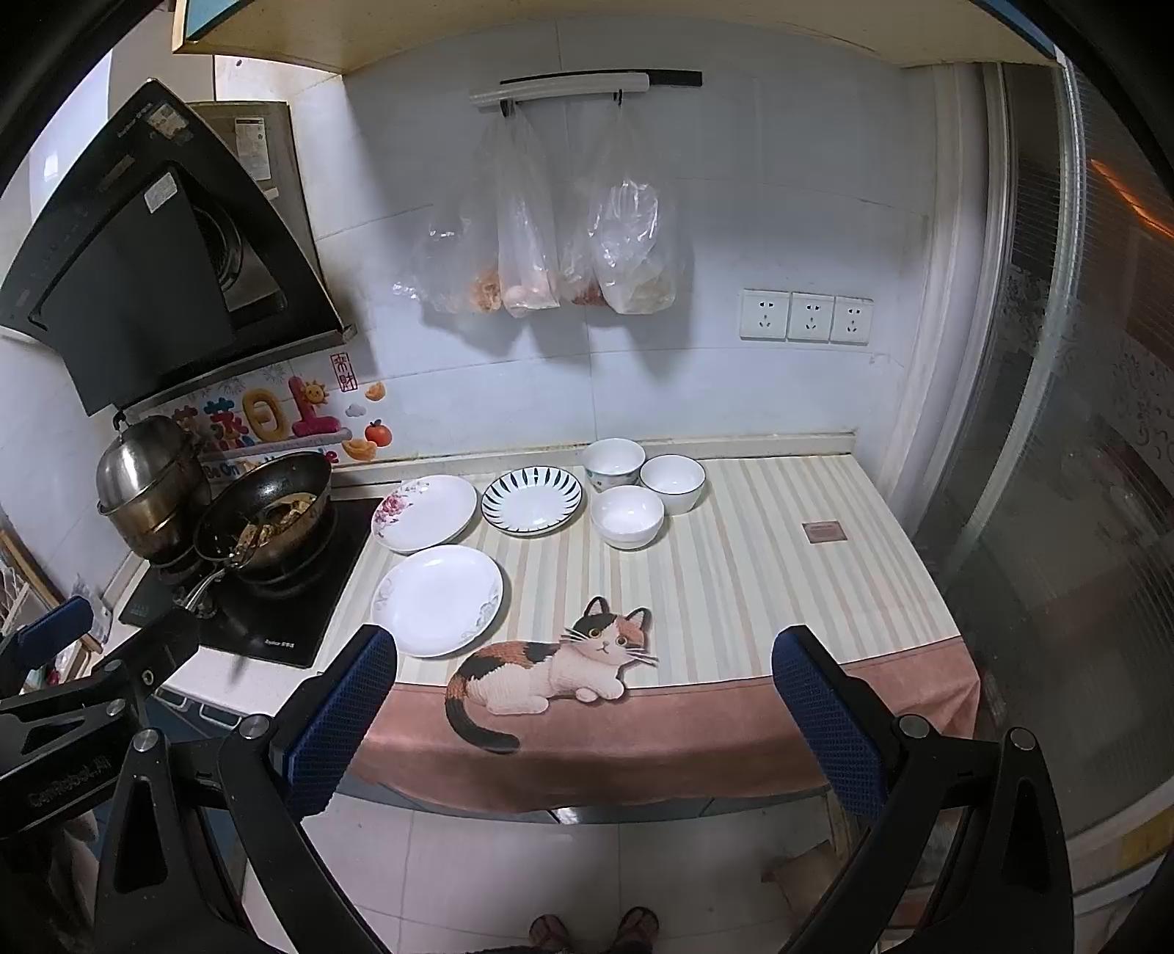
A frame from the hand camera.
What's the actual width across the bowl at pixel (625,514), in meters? 0.115 m
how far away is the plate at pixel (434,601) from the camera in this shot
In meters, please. 0.654 m
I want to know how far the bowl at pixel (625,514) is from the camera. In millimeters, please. 729 mm
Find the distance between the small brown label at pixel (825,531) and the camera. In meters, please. 0.697 m
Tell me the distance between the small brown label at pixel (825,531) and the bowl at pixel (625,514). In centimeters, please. 34.9 cm
